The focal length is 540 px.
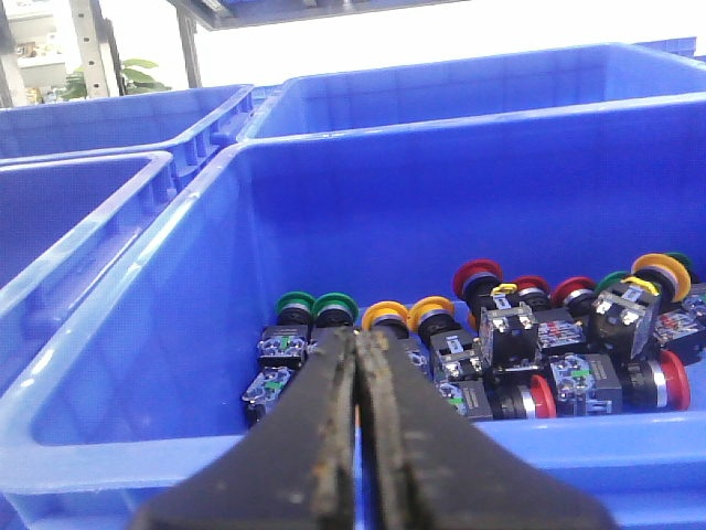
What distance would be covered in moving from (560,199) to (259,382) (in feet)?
0.88

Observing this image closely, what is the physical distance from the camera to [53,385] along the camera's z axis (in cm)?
17.9

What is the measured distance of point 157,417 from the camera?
0.808 feet

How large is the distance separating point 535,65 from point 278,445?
69.7 centimetres

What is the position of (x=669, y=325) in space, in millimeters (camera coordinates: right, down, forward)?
(218, 57, 379)

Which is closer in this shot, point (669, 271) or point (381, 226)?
point (669, 271)

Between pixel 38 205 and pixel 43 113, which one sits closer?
pixel 38 205

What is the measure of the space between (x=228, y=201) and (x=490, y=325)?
197 mm

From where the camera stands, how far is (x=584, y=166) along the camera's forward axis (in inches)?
16.47

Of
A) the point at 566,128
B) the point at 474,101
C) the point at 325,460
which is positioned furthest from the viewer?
the point at 474,101

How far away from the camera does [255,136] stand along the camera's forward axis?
477mm

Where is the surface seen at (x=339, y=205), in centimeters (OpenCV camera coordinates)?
(-1.2, -3.0, 43.7)

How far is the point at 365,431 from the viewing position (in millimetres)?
105

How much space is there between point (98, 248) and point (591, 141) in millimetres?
347

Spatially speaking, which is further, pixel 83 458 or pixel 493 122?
pixel 493 122

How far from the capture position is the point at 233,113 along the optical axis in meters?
0.61

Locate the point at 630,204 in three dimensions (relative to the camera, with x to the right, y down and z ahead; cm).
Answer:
(21.7, -3.0, 43.0)

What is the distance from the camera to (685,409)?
1.113 feet

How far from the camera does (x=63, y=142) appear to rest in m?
0.75

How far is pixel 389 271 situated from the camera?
46.0cm

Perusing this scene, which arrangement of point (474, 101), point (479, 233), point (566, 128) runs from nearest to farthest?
point (566, 128), point (479, 233), point (474, 101)

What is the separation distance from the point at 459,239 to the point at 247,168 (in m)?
0.18

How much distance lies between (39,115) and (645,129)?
0.73 m
